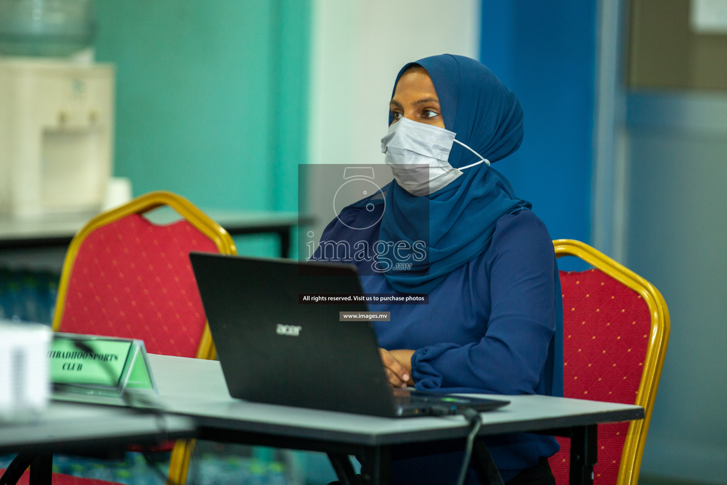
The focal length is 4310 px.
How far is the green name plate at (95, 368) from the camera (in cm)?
848.0
